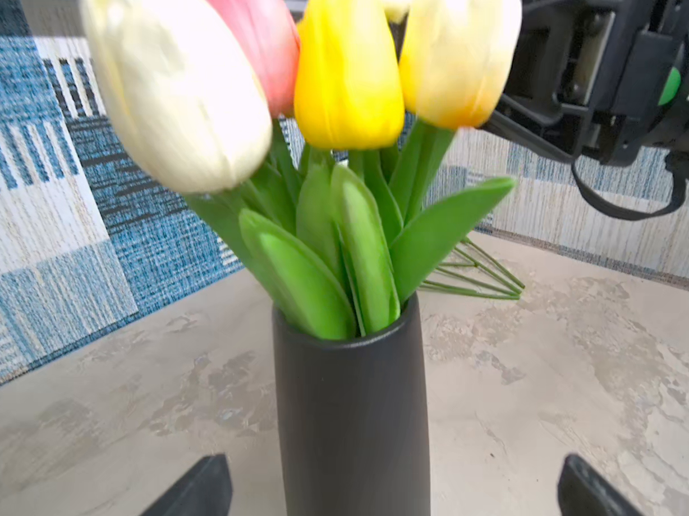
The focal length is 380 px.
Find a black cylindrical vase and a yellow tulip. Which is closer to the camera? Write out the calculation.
Black cylindrical vase: at (353, 385), depth ≈ 15.5 cm
Yellow tulip: at (465, 14), depth ≈ 10.1 cm
Comparison: 10.1 < 15.5
Closer to the camera: yellow tulip
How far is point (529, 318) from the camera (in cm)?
51.8
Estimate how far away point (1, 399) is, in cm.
41.4
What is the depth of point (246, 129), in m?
0.09
